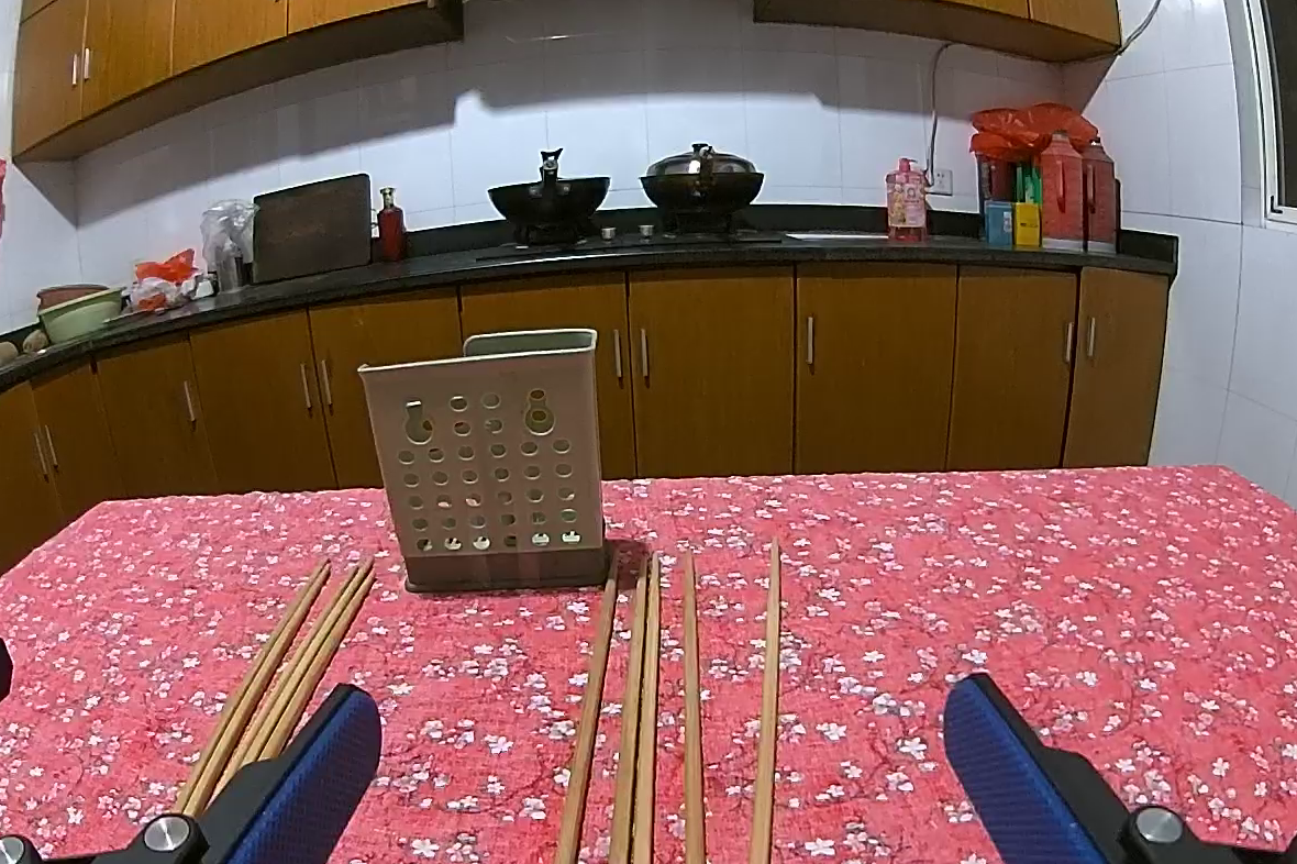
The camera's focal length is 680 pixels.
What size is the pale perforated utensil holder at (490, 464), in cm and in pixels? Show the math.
Actual size ≈ 15.6 cm
Opposite edges: (477, 337), (491, 587)
Size in the image = √((491 - 477)² + (587 - 337)²) = 250 px
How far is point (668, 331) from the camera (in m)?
1.501
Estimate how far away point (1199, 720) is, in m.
0.243
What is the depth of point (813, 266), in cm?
146.3
